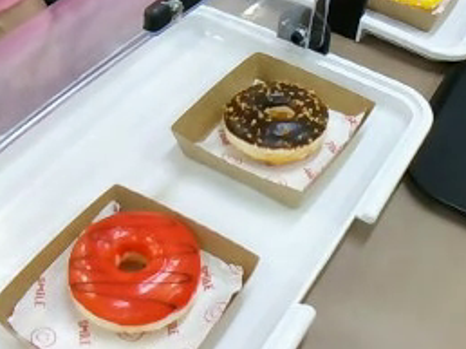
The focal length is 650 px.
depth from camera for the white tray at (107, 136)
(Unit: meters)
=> 0.556 m
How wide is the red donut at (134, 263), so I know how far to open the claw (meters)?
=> 0.089 m
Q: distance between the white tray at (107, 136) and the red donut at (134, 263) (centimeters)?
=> 16.9 cm
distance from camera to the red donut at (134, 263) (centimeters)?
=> 43.1 cm
